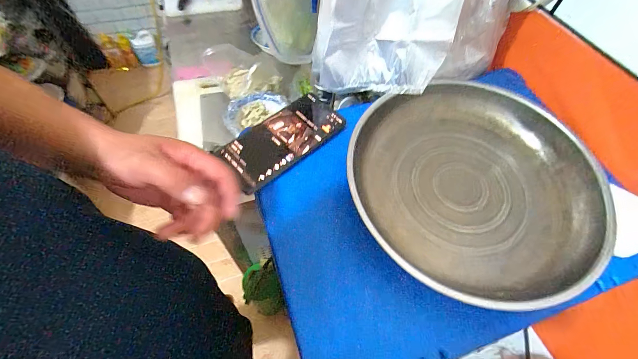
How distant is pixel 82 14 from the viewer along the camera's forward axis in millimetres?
1783

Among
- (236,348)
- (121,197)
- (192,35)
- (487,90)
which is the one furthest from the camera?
(192,35)

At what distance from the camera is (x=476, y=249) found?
1.035 ft

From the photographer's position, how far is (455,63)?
0.41m

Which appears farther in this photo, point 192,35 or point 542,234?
point 192,35

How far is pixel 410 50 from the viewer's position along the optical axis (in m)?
0.35

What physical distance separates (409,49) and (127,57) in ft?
7.55

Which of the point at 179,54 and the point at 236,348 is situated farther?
the point at 179,54

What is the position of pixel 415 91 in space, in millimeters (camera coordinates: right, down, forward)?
(124, -113, 373)

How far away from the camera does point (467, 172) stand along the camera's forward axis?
366 mm

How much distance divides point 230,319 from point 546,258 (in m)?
0.41

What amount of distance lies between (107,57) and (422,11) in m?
2.41

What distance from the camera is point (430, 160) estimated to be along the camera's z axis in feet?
1.21

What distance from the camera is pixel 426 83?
37.2 cm

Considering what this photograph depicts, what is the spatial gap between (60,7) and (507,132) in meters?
2.53

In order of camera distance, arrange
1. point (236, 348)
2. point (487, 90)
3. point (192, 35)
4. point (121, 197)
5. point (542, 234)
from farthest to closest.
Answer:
point (192, 35) > point (236, 348) > point (487, 90) > point (542, 234) > point (121, 197)

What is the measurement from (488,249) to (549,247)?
5.9 cm

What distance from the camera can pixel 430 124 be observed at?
0.38 meters

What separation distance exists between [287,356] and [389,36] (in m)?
1.25

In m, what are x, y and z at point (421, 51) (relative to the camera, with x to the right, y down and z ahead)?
(0.125, -0.155, 0.352)

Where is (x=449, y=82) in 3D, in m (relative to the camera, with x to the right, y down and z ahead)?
(0.175, -0.129, 0.387)

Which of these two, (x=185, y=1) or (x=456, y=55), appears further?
(x=185, y=1)

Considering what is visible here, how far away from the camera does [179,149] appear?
0.26m
